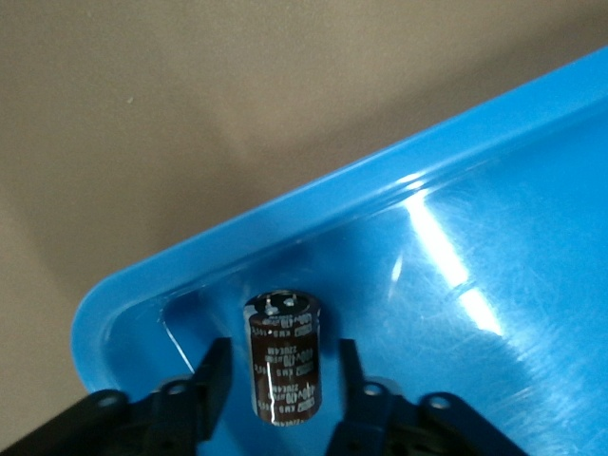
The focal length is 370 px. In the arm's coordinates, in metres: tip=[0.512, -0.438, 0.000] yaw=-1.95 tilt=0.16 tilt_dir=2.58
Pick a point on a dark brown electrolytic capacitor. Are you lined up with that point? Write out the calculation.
Dark brown electrolytic capacitor: at (281, 365)
Spot straight below the gripper: (283, 371)
Error right in the image ≈ 0.003 m
Error up in the image ≈ 0.019 m
Image right, in the arm's axes = (cos(yaw), sin(yaw)) = (cos(-1.95), sin(-1.95)) = (-0.370, -0.929)
Image up, in the arm's axes = (-sin(yaw), cos(yaw)) = (0.929, -0.370)
Move = error right * image right + error up * image up = 0.003 * (-0.370, -0.929) + 0.019 * (0.929, -0.370) = (0.017, -0.010) m
New position = tip + move = (0.512, -0.438) + (0.017, -0.010) = (0.529, -0.448) m
Distance to move = sqrt(0.017^2 + (-0.010)^2) = 0.01972 m
Lined up (within 0.02 m)? 0.01972 < 0.02, so yes
